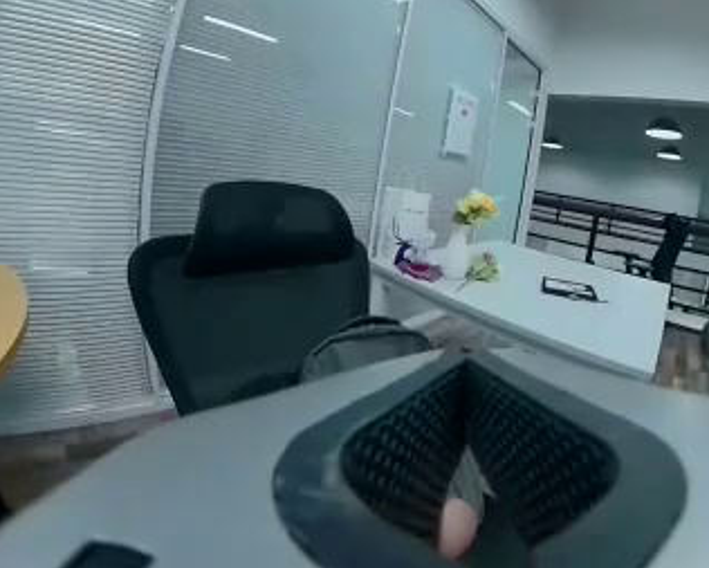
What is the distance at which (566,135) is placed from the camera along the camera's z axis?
161.29 inches

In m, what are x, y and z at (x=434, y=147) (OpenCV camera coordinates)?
(0.482, -0.861, 1.987)

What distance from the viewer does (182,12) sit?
966mm

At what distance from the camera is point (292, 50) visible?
1251 millimetres

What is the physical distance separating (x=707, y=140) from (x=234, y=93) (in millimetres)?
5470

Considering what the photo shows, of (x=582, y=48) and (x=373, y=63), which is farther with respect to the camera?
(x=582, y=48)

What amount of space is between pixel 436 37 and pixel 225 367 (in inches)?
80.00

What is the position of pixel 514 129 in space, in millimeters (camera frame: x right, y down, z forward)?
(1398, -1351, 2547)

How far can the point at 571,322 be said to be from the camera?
0.869 metres

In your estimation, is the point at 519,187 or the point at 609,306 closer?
the point at 609,306

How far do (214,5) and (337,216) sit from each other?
1.029m

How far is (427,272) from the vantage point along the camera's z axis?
1200 mm

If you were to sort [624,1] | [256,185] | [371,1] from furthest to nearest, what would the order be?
[624,1]
[371,1]
[256,185]

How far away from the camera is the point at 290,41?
1230 mm

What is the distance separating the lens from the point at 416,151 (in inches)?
74.95

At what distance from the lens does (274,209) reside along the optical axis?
0.701 metres

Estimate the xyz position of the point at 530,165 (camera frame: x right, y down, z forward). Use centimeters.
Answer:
(173.0, -113.7, 289.6)

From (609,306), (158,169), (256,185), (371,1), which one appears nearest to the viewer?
(256,185)

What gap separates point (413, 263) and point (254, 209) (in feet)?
2.239

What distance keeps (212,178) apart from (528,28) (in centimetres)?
289.3

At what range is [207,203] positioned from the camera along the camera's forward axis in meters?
0.595

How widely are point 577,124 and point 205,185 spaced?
5053 millimetres
